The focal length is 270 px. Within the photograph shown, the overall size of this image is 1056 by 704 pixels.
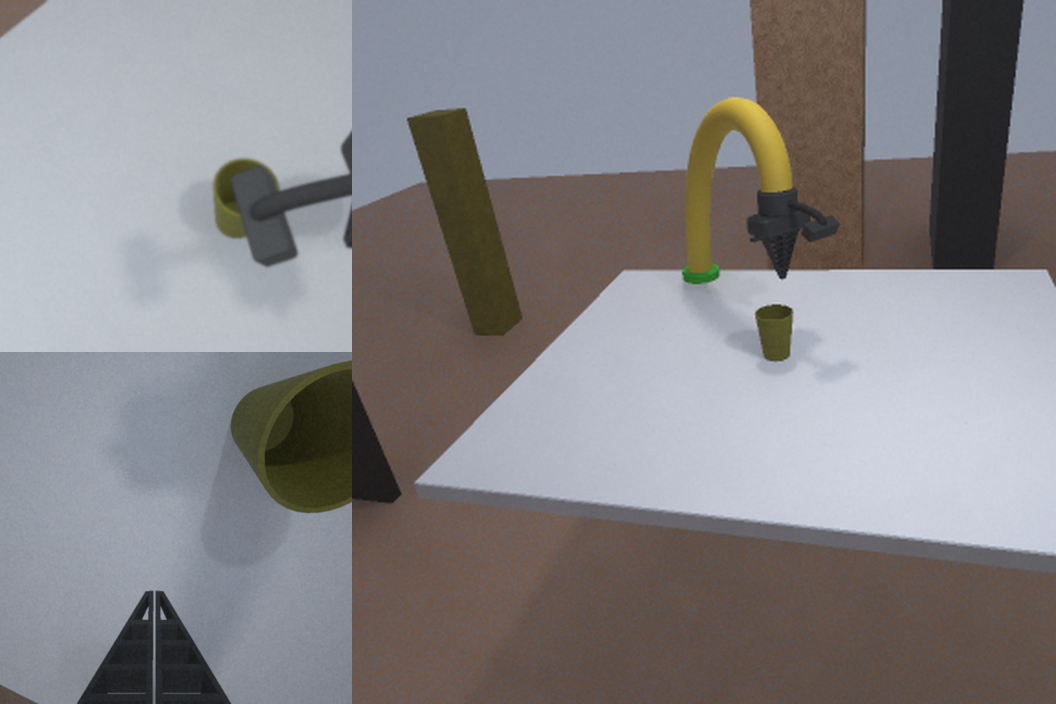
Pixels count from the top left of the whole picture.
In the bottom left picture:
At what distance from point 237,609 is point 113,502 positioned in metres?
0.177

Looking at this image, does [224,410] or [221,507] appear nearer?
[224,410]

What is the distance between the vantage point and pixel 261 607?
0.973ft

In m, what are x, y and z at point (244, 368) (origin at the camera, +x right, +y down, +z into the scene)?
(0.046, -0.108, 0.186)

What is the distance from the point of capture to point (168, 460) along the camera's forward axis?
0.692 feet

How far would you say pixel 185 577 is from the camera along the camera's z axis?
0.882 feet

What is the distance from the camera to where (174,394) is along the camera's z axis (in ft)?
0.619

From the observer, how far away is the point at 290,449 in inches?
7.71

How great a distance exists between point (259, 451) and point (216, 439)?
0.284 feet

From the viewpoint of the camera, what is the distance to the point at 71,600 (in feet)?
0.886

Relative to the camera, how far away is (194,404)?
19.3 cm

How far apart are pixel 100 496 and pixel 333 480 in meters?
0.163

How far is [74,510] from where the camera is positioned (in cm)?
22.3

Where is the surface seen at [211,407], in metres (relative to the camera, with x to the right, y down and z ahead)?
(0.025, -0.087, 0.195)

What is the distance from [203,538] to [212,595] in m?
0.071

